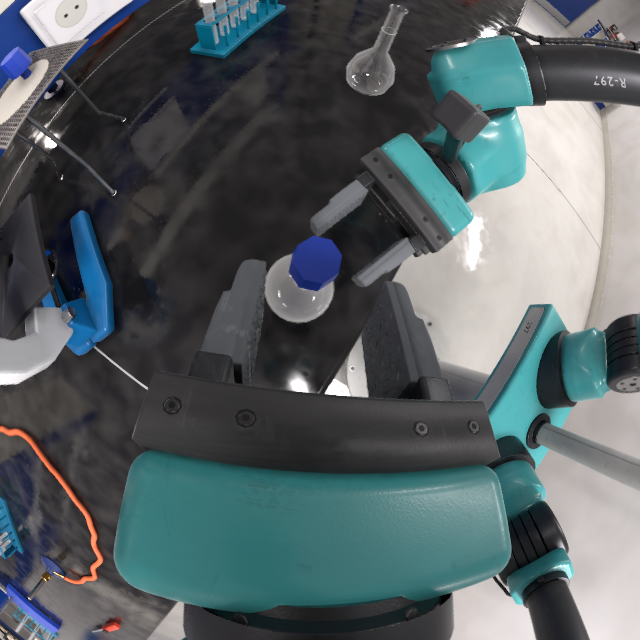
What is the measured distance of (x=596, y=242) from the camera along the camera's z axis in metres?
1.557

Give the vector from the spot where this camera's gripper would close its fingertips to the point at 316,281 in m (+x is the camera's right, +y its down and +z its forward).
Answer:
(-0.001, -0.012, 0.015)

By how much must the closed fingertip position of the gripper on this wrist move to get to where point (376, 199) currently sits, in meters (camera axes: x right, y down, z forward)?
(0.050, -0.098, 0.101)

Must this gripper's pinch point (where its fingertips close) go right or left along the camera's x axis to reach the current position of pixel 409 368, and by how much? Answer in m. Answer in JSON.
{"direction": "right", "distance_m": 0.030}

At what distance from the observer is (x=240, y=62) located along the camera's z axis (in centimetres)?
31.6

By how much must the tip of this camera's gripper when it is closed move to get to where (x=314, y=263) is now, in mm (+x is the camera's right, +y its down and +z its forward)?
(-2, -21, 14)

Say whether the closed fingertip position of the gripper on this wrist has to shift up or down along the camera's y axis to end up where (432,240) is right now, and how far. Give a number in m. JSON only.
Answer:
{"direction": "up", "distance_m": 0.054}

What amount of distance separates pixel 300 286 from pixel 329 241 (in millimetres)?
33

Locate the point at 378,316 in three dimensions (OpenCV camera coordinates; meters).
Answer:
(0.026, -0.002, 0.122)

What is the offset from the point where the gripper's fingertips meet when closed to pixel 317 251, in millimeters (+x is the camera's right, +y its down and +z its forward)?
(-1, -28, 14)

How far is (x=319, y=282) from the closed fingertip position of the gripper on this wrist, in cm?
1.9

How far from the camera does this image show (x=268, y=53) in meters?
0.321

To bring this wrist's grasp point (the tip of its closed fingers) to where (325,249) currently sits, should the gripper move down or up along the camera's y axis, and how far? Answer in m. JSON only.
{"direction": "up", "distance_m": 0.029}

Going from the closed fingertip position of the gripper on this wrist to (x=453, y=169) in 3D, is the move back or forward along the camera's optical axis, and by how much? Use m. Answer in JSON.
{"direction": "forward", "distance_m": 0.056}

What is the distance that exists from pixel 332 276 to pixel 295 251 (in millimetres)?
24

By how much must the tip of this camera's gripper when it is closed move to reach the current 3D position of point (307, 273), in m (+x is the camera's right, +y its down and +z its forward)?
(-0.006, -0.016, 0.014)

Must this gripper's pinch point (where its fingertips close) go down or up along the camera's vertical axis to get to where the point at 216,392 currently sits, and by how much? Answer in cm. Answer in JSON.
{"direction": "down", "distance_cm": 2.5}

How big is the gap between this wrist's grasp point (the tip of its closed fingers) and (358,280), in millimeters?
94

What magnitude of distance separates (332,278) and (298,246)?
25 millimetres

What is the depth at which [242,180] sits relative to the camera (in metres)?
0.325
